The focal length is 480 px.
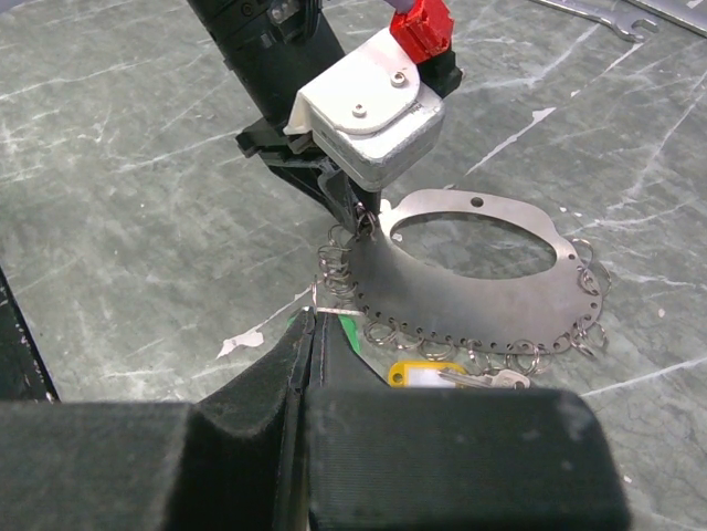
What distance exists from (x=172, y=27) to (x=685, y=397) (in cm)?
53.9

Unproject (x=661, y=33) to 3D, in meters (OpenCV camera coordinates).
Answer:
(0.269, -0.202, 0.423)

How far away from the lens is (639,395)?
29.1 cm

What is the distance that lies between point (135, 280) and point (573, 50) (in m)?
0.415

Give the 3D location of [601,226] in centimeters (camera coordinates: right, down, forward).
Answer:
(17.5, -2.8, 34.4)

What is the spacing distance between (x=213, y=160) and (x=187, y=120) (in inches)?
2.27

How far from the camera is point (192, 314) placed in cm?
33.7

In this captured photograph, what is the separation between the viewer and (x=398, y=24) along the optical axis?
0.594ft

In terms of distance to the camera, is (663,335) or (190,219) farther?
(190,219)

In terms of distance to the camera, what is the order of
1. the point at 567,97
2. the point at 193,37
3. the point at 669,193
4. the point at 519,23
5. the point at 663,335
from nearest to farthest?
the point at 663,335 < the point at 669,193 < the point at 567,97 < the point at 519,23 < the point at 193,37

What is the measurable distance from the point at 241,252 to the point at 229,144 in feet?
0.355

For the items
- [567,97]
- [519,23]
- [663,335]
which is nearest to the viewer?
[663,335]

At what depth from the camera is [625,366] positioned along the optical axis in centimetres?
30.0

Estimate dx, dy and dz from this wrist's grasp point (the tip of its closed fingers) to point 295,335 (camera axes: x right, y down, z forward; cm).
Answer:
(-0.4, 0.0, -2.8)

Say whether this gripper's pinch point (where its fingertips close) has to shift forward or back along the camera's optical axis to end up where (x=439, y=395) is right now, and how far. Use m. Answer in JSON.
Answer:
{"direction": "back", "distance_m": 0.115}

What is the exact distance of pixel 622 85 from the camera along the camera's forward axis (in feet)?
1.314

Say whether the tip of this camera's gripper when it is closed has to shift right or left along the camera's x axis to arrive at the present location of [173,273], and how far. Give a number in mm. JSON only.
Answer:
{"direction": "left", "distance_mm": 124}

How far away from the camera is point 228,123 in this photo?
0.417 meters

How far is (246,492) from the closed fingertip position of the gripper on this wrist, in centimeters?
9.8

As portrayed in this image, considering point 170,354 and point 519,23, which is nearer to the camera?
point 170,354

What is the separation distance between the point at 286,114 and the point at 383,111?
0.284 feet

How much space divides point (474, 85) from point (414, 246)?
16.6 centimetres

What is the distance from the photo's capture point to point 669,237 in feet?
1.103

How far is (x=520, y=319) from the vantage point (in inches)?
12.44

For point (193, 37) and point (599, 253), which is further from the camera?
point (193, 37)

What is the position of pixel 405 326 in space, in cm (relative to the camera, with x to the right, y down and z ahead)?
(3.4, 4.1, 32.0)

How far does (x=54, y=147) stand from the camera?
422mm
